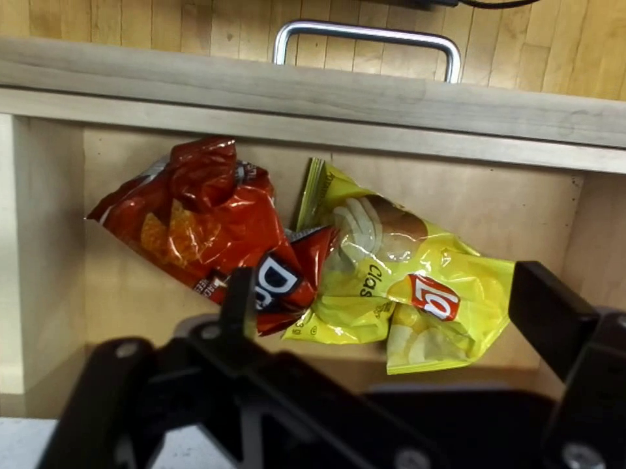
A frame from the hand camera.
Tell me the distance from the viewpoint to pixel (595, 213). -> approximately 33.2 cm
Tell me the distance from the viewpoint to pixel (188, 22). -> approximately 90.6 cm
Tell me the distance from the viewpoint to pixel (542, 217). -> approximately 36.0 cm
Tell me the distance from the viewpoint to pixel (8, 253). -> approximately 23.6 cm
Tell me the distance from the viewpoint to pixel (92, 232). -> approximately 33.1 cm
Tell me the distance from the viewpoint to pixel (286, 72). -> approximately 20.6 cm
